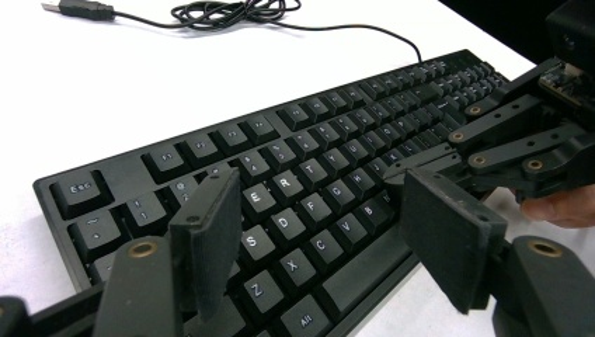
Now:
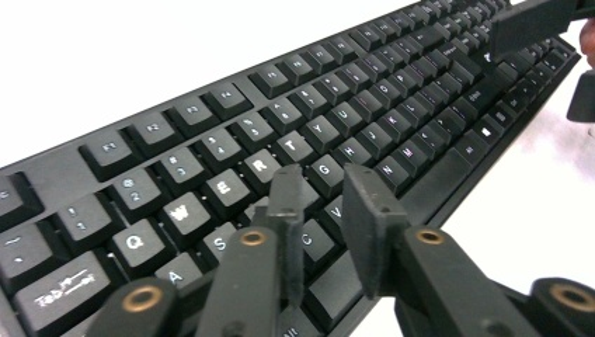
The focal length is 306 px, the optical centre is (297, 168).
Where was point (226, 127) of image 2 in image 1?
[258, 150]
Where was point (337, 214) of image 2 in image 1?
[346, 227]
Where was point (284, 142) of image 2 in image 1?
[304, 166]
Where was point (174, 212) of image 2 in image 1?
hidden
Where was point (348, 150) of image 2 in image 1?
[357, 178]
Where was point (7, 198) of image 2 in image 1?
[89, 188]
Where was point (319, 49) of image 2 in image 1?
[334, 95]
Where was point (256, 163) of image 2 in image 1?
[281, 181]
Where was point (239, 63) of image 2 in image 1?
[263, 103]
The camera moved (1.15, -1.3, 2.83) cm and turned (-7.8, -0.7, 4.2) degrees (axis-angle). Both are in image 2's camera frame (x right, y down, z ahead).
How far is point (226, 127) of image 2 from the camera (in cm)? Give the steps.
Same point in image 1: (258, 150)
Lens distortion: small
Corrected for the turn = (258, 150) rotated by (7.8, 0.7, -4.2) degrees = (258, 111)
Shift in x = 258 - 226 = 32 px
Pixels from centre = 258 - 297 = -39 px
Depth = (focal length × move right - pixels from centre × move ahead) / shift = (306 × 1.15 - (-39) × 2.83) / 32 = (351.9 - (-110.37)) / 32 = 462.27 / 32 = 14.4 cm
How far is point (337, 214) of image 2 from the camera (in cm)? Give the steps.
Same point in image 1: (346, 227)
Lens distortion: small
Corrected for the turn = (346, 227) rotated by (7.8, 0.7, -4.2) degrees = (352, 181)
Shift in y = 181 - 214 = -33 px
Pixels from centre = 181 - 168 = 13 px
Depth = (focal length × move down - pixels from centre × move ahead) / shift = (306 × (-1.3) - 13 × 2.83) / (-33) = (-397.8 - 36.79) / (-33) = -434.59 / (-33) = 13.2 cm
